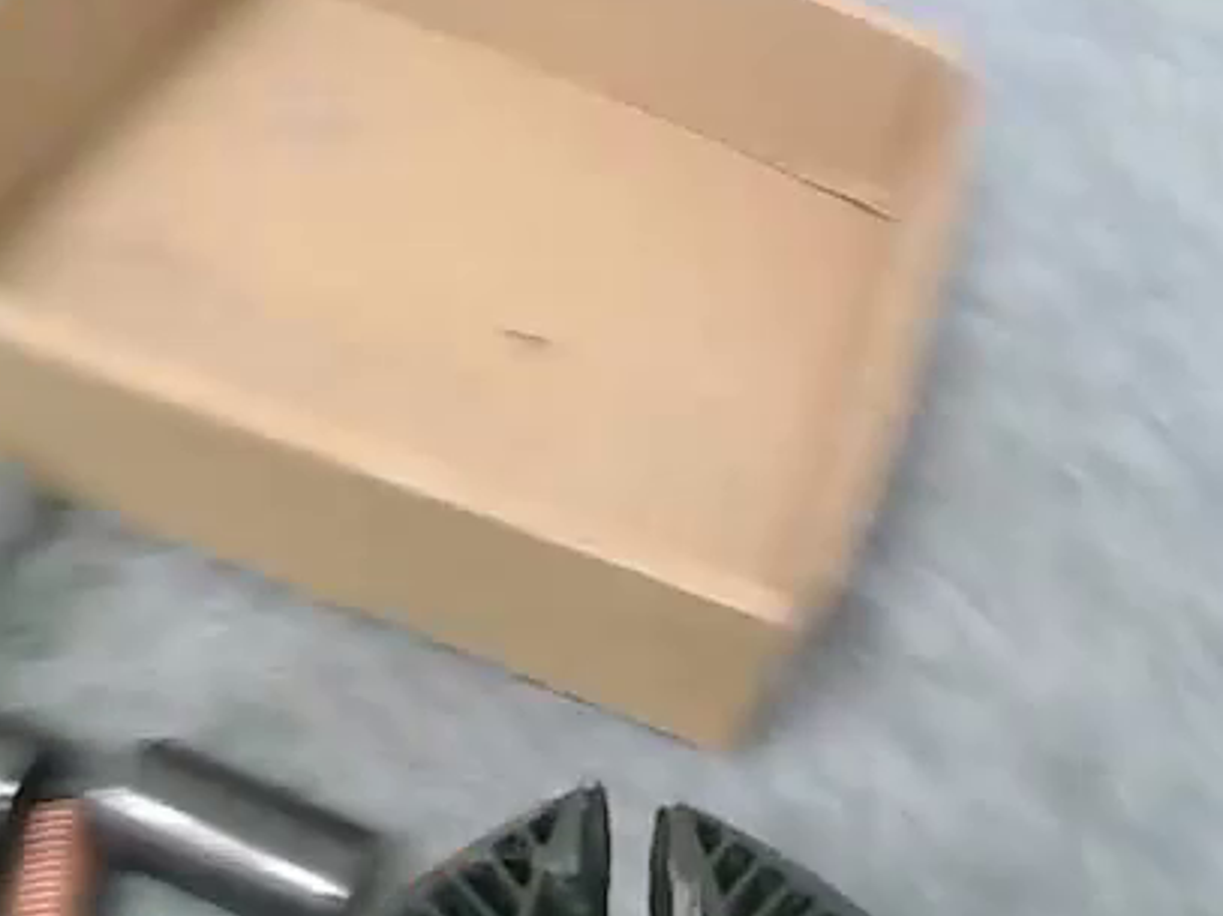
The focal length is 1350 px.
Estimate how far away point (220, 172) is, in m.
0.288
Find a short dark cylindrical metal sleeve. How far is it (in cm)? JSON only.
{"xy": [238, 842], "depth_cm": 18.8}
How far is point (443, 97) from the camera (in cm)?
31.8
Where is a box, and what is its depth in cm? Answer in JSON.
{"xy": [407, 226], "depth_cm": 29.3}
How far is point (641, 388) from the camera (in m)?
0.280
